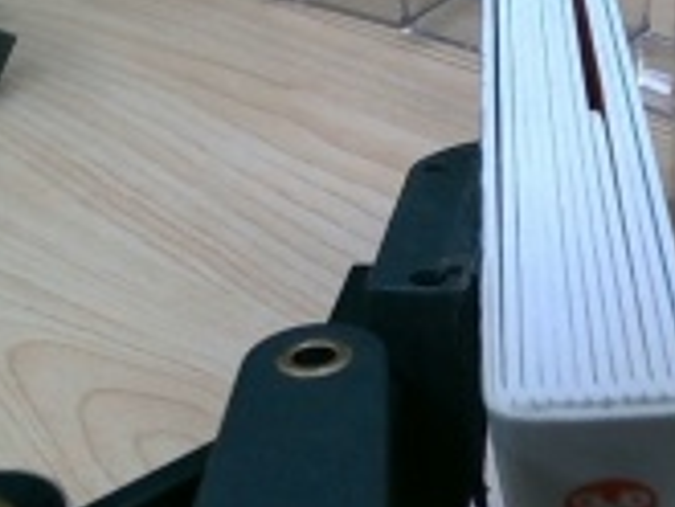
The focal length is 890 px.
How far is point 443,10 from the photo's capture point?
34.6 centimetres

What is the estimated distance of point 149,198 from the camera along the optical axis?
0.297 m

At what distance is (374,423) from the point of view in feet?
0.216

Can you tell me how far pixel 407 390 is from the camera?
7.8 cm

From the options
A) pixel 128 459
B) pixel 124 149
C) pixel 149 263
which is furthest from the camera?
pixel 124 149

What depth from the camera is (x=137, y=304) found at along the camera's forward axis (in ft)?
0.860

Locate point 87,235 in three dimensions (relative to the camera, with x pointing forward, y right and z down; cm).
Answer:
(28.8, -7.2, -0.6)

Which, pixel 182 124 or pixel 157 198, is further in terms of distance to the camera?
pixel 182 124

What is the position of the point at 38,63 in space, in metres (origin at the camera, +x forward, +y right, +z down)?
(0.374, -0.113, -0.075)

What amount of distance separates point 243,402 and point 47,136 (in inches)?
11.19

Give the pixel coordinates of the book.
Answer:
(591, 91)

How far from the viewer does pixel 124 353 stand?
249 mm

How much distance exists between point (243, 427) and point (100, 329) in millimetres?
198

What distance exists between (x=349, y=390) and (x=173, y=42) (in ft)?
1.058

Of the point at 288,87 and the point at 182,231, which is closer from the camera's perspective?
the point at 182,231

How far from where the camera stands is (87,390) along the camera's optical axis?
0.242 metres

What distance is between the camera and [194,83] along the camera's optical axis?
0.346 meters

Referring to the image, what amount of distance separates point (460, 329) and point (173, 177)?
0.786 feet
